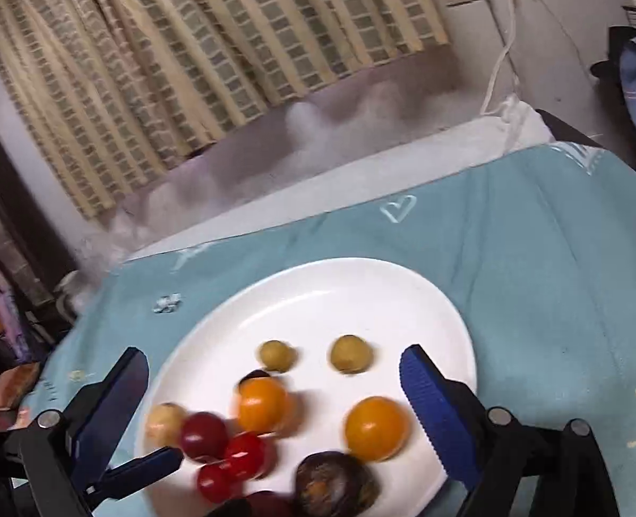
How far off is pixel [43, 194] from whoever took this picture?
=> approx. 1132 millimeters
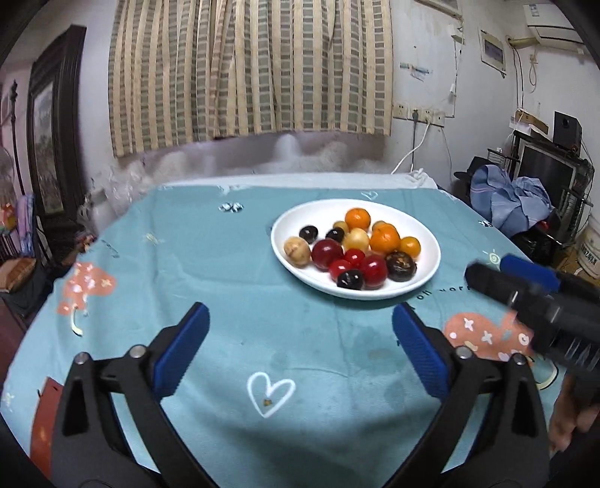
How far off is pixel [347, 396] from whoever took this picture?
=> approx. 163 millimeters
